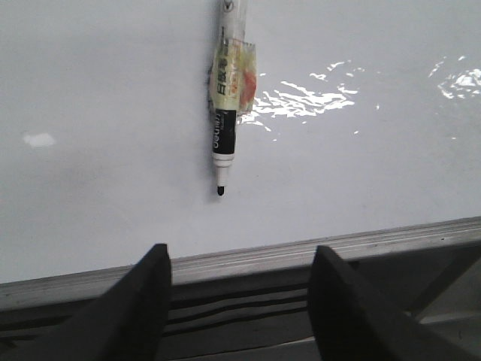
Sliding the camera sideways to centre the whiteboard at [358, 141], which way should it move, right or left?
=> right
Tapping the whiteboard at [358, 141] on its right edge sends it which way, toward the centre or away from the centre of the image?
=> toward the centre
